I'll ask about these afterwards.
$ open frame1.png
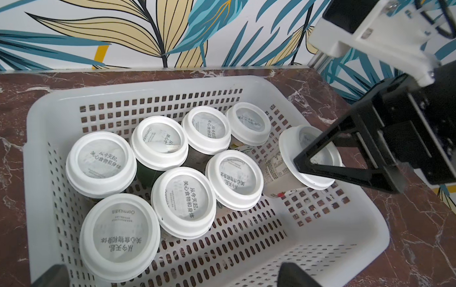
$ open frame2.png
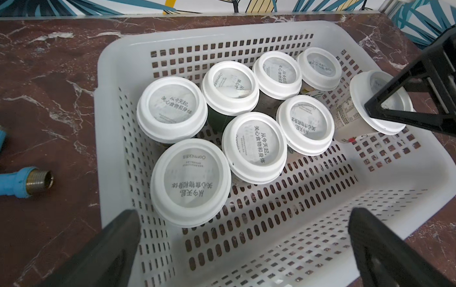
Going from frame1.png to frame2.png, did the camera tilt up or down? down
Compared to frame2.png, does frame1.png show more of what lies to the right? yes
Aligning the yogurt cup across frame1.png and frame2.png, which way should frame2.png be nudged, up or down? down
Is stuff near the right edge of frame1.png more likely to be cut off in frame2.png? yes
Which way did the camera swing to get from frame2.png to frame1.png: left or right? right
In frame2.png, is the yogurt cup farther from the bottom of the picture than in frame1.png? yes
